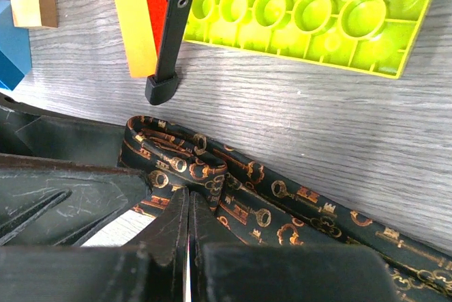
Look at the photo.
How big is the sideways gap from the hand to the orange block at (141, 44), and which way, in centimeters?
2.5 cm to the left

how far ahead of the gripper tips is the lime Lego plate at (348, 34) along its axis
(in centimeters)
1.2 cm

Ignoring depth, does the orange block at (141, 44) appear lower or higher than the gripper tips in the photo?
higher

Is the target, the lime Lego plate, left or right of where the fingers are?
right

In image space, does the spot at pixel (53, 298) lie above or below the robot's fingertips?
below

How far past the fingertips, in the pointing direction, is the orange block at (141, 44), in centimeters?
6.3 cm

